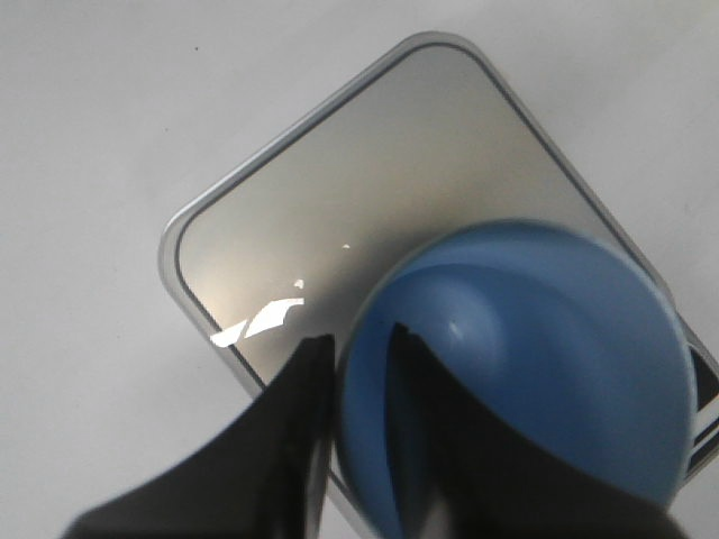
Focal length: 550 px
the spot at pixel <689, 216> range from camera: 23.9 centimeters.
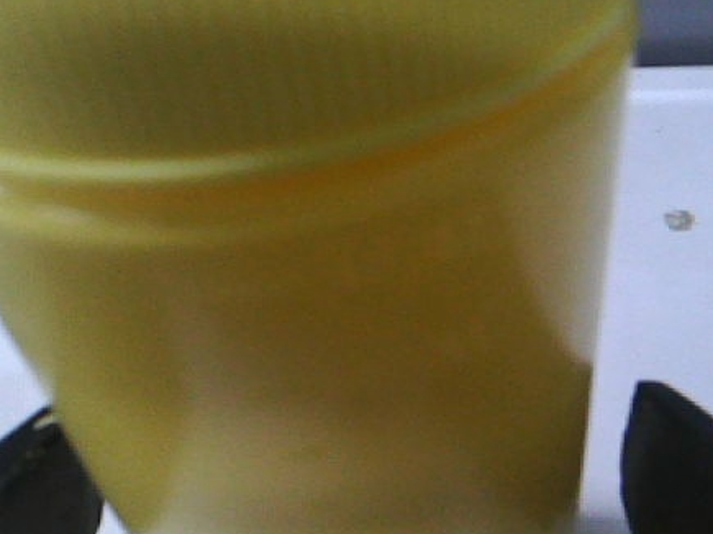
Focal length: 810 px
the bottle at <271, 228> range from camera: 8.3 centimeters.
